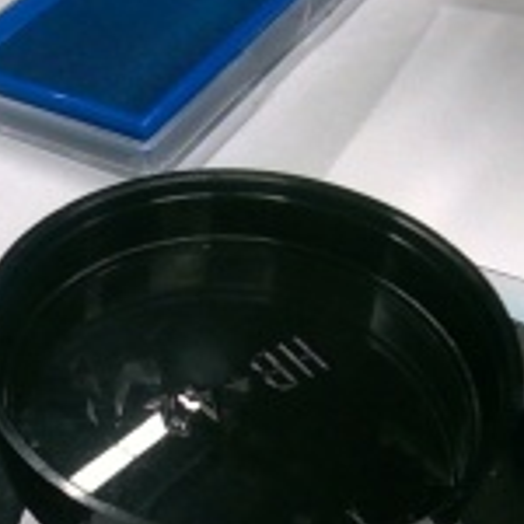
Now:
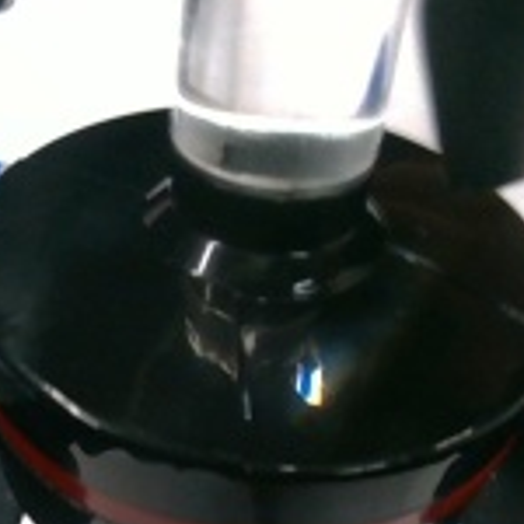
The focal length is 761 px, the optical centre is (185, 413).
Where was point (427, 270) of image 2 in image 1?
moved
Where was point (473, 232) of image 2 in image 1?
moved
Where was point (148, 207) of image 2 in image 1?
out of view
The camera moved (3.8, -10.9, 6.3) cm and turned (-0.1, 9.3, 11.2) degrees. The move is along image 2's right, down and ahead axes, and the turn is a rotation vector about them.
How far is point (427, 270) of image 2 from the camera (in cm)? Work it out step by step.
In image 1: it moved, so can't triangulate
Estimated depth ≈ 7.1 cm
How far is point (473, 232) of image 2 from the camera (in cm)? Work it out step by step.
In image 1: it moved, so can't triangulate
Estimated depth ≈ 7.4 cm
